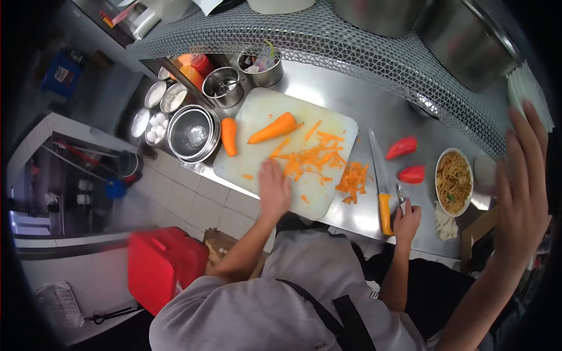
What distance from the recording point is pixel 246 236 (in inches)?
17.24

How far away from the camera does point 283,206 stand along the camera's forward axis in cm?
49.0

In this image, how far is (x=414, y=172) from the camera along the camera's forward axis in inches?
18.57

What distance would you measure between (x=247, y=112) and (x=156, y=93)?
23.62 inches

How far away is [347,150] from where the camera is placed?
0.528 meters

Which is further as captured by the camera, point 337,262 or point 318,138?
point 318,138

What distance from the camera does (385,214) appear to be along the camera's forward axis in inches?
19.30

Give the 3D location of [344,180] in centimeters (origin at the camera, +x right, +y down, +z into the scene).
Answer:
(18.3, 2.2, 53.2)

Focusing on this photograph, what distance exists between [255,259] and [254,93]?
0.528 metres

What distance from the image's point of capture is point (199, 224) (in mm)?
1446

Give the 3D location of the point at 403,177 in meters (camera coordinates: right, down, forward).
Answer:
(0.379, 0.013, 0.489)

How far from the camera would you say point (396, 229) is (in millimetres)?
438

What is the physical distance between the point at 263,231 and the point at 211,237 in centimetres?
118.9

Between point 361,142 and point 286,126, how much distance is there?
0.253 metres

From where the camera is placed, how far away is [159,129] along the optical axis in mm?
646

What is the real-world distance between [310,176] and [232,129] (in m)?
0.277

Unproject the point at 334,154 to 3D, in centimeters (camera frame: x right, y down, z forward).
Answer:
(14.8, -5.8, 52.6)

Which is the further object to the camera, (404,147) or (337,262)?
(404,147)

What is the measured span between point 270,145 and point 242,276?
0.386 meters

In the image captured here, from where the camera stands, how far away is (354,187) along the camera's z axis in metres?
0.529
